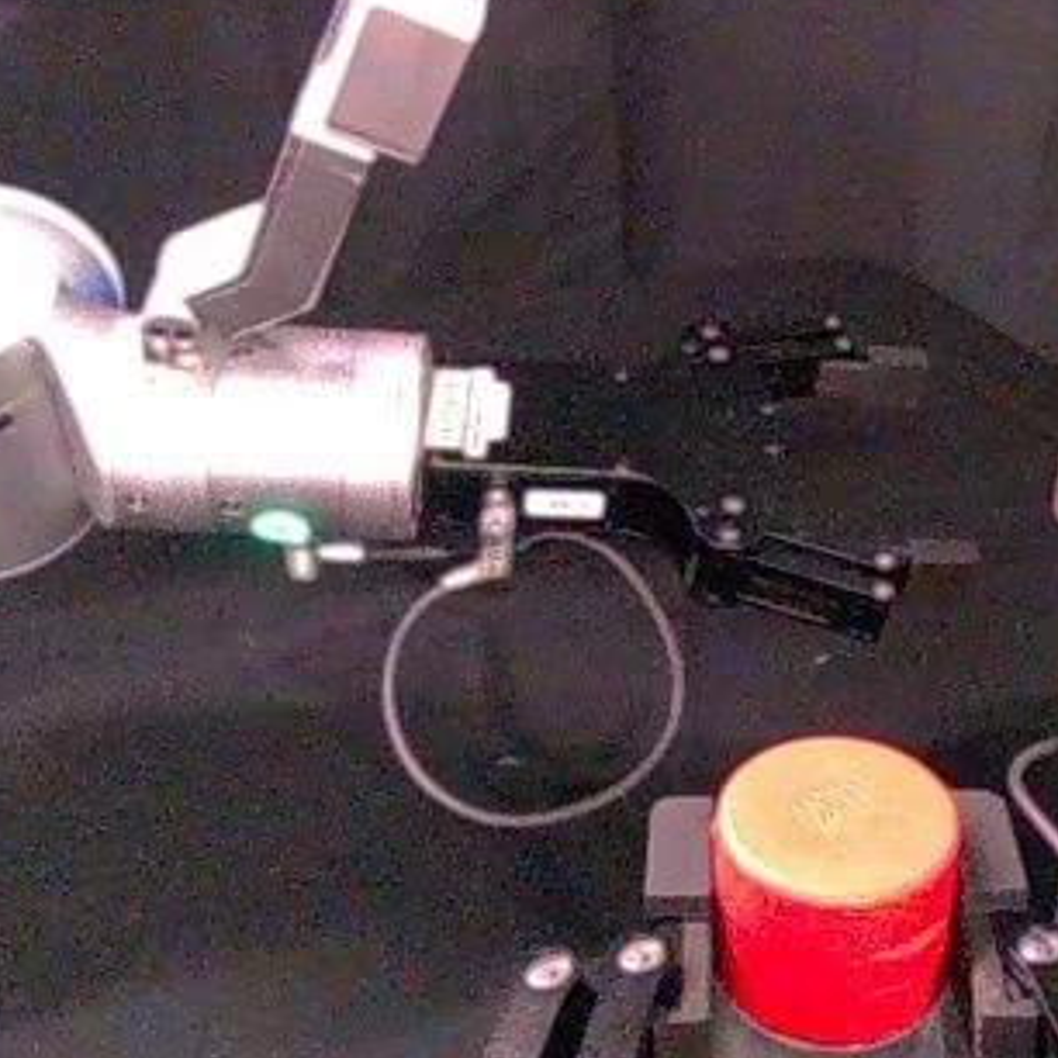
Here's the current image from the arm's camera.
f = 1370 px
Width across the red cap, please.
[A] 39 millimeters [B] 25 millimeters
B
